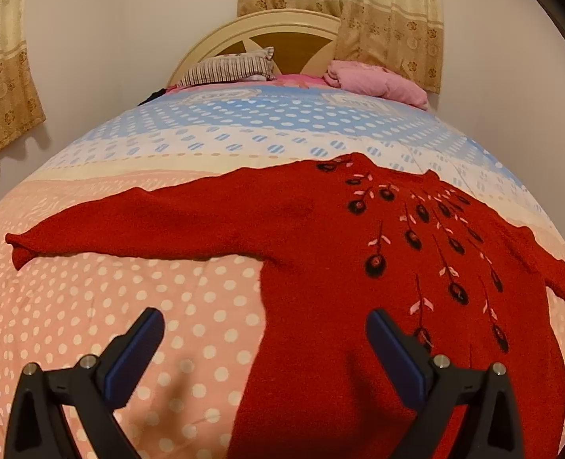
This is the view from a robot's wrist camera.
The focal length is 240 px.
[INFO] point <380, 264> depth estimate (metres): 0.20
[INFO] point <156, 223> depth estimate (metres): 0.24
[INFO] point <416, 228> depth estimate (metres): 0.25
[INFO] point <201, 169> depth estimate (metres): 0.34
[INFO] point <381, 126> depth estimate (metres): 0.60
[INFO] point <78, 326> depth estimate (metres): 0.14
